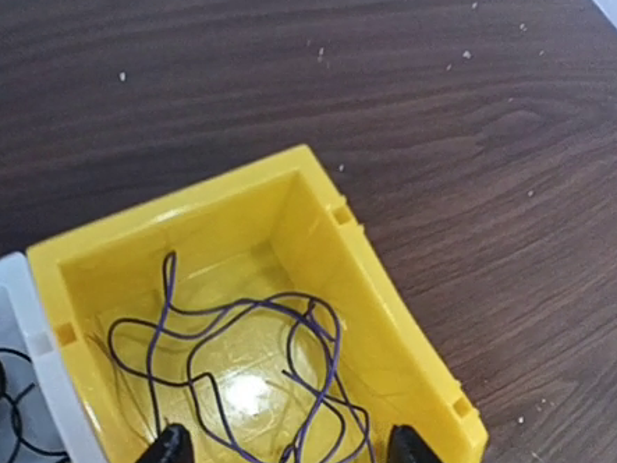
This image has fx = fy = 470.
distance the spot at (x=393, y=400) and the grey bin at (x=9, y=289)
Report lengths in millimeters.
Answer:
Estimated: 159 millimetres.
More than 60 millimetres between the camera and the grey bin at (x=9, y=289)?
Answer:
yes
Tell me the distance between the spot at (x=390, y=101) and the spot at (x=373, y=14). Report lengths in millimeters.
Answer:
Roughly 97 millimetres.
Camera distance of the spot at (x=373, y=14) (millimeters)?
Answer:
Approximately 364 millimetres.
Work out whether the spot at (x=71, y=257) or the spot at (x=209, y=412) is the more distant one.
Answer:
Probably the spot at (x=209, y=412).
